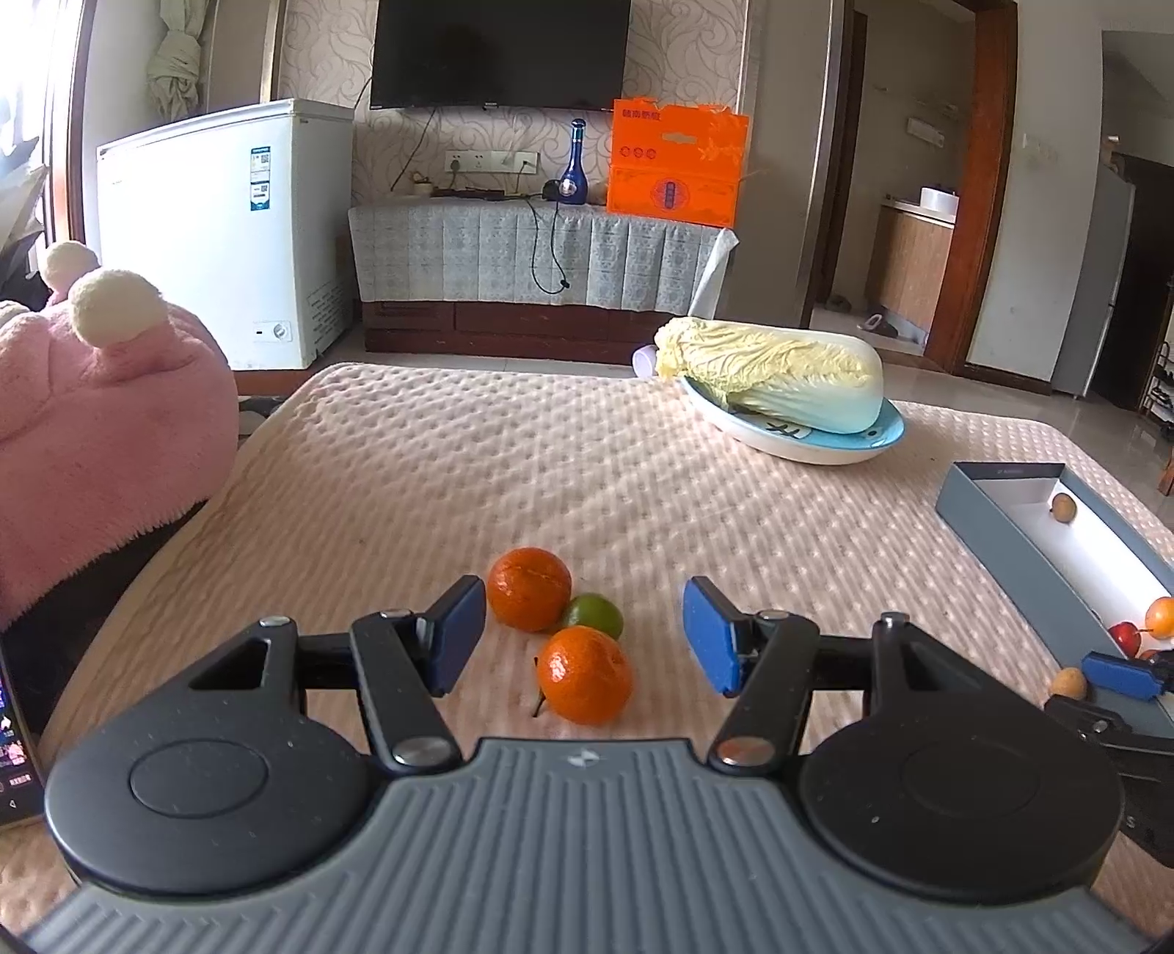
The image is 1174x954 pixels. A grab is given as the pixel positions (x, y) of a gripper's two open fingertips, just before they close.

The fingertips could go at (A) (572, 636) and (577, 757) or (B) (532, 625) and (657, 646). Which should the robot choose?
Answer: A

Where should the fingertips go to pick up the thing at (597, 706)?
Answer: [[511, 680], [655, 702]]

